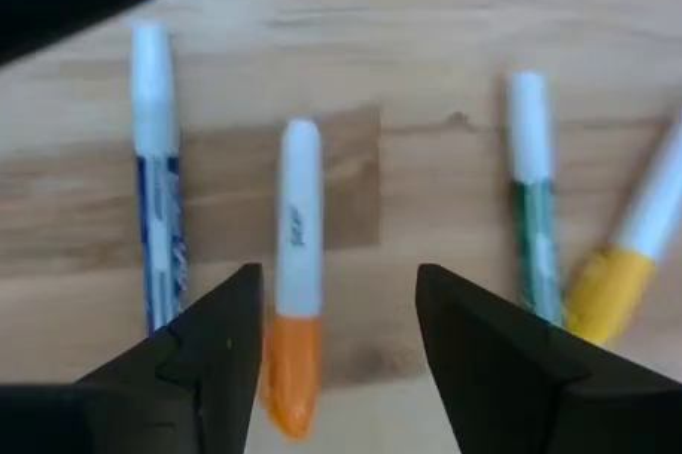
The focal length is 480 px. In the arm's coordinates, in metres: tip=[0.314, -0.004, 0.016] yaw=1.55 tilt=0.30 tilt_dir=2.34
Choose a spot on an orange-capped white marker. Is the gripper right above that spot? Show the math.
Orange-capped white marker: pixel (292, 337)
Spot straight below the gripper: (324, 268)
Gap right in the image ≈ -0.009 m
Gap up in the image ≈ -0.018 m
Image right, in the arm's axes = (cos(yaw), sin(yaw)) = (cos(1.55), sin(1.55)) = (0.021, 1.000)
Image up, in the arm's axes = (-sin(yaw), cos(yaw)) = (-1.000, 0.021)
Move = gap right × image right + gap up × image up = -0.009 × (0.021, 1.000) + (-0.018) × (-1.000, 0.021) = (0.018, -0.009) m
Target = tip + move = (0.314, -0.004) + (0.018, -0.009) = (0.332, -0.013) m
Distance to move = √(0.018² + (-0.009)²) = 0.02012 m
Lined up (within 0.02 m)? 0.02012 ≥ 0.02, so no
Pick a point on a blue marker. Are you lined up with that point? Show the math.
Blue marker: pixel (154, 96)
Spot straight below the gripper: (324, 268)
Gap right in the image ≈ -0.042 m
Gap up in the image ≈ 0.044 m
Image right, in the arm's axes = (cos(yaw), sin(yaw)) = (cos(1.55), sin(1.55)) = (0.021, 1.000)
Image up, in the arm's axes = (-sin(yaw), cos(yaw)) = (-1.000, 0.021)
Move = gap right × image right + gap up × image up = -0.042 × (0.021, 1.000) + 0.044 × (-1.000, 0.021) = (-0.045, -0.041) m
Target = tip + move = (0.314, -0.004) + (-0.045, -0.041) = (0.269, -0.045) m
Distance to move = √((-0.045)² + (-0.041)²) = 0.061 m
Lined up (within 0.02 m)? 0.061 ≥ 0.02, so no
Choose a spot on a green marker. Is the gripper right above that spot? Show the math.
Green marker: pixel (530, 146)
Spot straight below the gripper: (324, 268)
Gap right in the image ≈ 0.057 m
Gap up in the image ≈ 0.032 m
Image right, in the arm's axes = (cos(yaw), sin(yaw)) = (cos(1.55), sin(1.55)) = (0.021, 1.000)
Image up, in the arm's axes = (-sin(yaw), cos(yaw)) = (-1.000, 0.021)
Move = gap right × image right + gap up × image up = 0.057 × (0.021, 1.000) + 0.032 × (-1.000, 0.021) = (-0.031, 0.058) m
Target = tip + move = (0.314, -0.004) + (-0.031, 0.058) = (0.283, 0.054) m
Distance to move = √((-0.031)² + 0.058²) = 0.066 m
Lined up (within 0.02 m)? 0.066 ≥ 0.02, so no
